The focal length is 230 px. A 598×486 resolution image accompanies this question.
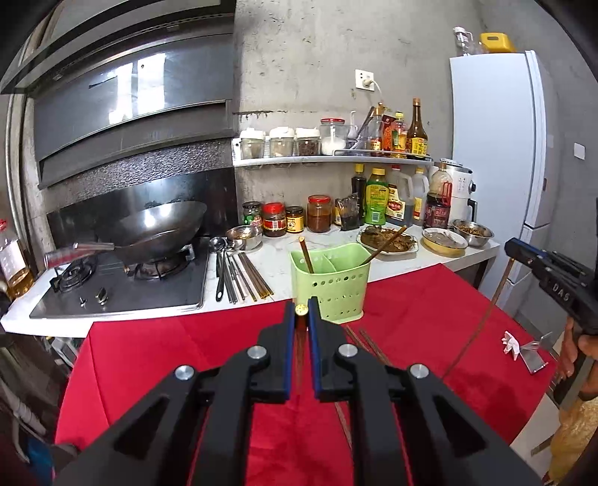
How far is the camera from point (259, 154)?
69.3 cm

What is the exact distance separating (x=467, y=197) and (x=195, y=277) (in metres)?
1.129

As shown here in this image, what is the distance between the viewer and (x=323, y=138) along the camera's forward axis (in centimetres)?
72.4

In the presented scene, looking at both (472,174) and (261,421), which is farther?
(472,174)

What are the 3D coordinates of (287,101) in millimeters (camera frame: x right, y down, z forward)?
(-38, -547, 707)

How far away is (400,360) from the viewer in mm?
346

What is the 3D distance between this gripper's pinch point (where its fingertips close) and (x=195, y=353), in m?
0.339

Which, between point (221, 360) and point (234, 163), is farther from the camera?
point (234, 163)

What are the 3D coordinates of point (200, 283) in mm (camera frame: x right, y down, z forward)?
(-257, 83, 564)

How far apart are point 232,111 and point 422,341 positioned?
0.829 meters

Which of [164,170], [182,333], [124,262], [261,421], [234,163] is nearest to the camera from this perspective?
[261,421]

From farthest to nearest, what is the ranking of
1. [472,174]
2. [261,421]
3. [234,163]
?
[472,174]
[234,163]
[261,421]

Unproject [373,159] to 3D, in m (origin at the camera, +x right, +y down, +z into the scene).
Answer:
(0.271, -0.332, 0.752)

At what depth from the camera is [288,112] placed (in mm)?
727

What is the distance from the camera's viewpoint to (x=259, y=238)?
2.478 ft

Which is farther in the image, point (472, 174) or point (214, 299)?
point (472, 174)

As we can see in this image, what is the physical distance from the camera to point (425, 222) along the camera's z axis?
0.882m

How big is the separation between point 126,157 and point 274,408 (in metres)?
0.894

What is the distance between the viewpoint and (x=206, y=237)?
822 mm

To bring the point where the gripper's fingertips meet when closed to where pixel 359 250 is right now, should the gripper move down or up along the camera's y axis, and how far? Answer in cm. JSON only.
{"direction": "up", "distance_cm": 3.7}

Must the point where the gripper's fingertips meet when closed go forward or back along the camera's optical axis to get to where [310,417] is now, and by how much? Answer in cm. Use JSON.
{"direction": "forward", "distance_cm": 13.7}

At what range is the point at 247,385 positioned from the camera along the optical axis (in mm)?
63

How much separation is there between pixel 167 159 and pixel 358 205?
2.496 feet

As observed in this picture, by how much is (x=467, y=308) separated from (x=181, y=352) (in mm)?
636

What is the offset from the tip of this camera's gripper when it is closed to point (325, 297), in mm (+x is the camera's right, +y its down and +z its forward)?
(49, 46, 273)

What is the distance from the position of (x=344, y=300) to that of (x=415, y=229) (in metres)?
0.666

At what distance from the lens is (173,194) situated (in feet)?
2.419
